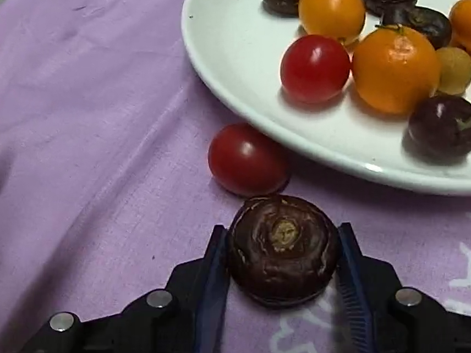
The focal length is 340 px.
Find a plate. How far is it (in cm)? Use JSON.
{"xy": [233, 53], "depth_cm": 17.4}
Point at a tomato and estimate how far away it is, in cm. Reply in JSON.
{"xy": [246, 159], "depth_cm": 12.4}
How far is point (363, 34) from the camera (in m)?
0.190
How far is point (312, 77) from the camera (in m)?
0.141
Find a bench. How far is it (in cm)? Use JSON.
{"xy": [69, 64], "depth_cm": 20.1}
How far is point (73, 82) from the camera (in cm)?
19.0
